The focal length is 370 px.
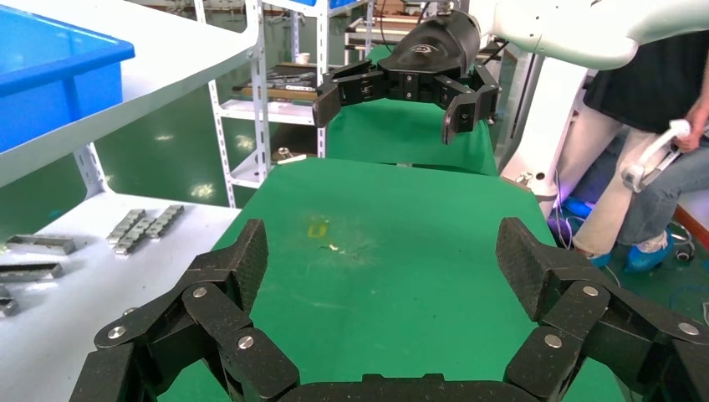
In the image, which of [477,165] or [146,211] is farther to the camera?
[477,165]

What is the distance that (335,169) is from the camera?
898 mm

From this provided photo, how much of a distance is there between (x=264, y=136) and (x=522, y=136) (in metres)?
1.674

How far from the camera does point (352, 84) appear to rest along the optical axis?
328 mm

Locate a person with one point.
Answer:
[653,126]

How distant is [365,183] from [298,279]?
1.098 feet

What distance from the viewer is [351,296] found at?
0.550m

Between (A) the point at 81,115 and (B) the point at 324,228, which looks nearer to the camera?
(A) the point at 81,115

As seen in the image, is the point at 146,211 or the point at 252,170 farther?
the point at 252,170

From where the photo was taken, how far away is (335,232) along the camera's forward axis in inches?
26.89

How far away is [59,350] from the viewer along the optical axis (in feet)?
1.908

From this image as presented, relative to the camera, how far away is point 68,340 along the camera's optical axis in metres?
0.598

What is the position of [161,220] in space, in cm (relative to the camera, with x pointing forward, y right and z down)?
(88.4, -47.2, 3.7)

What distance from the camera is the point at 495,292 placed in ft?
1.878

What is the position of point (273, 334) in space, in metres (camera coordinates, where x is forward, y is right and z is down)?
(0.485, -0.109, 0.172)

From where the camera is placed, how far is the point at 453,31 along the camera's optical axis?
36.0 centimetres

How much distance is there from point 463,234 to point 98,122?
1.931ft

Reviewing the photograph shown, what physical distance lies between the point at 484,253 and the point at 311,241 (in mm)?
312
